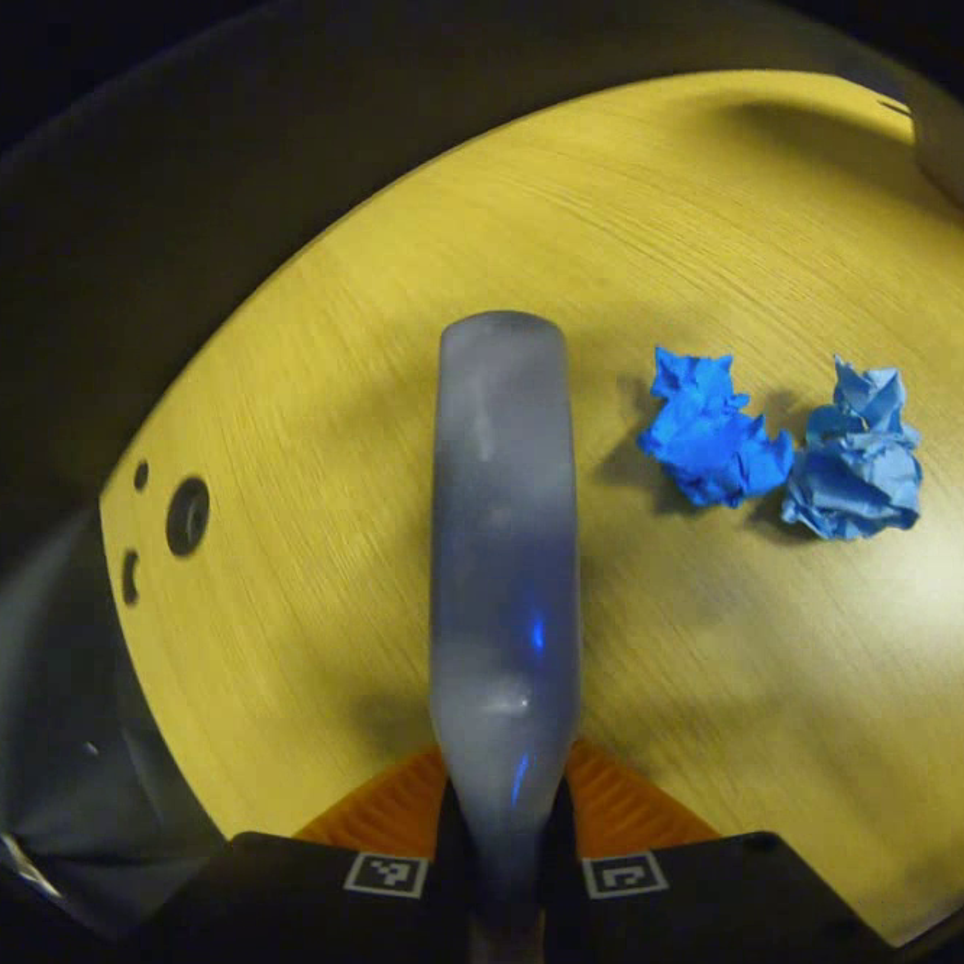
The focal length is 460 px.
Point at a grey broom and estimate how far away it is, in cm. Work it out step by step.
Pixel: (502, 579)
Edges: (430, 676), (579, 676)
Span in pixels = 579 - 430 = 149 px
True span ≈ 3.3 cm
Distance from the camera = focal length · true span / span in pixels = 460 · 3.3 / 149 = 10.2 cm
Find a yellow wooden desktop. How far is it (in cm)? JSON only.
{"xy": [337, 434], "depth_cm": 19.1}
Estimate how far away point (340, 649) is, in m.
0.170
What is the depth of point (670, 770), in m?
0.120
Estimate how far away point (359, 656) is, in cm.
16.6
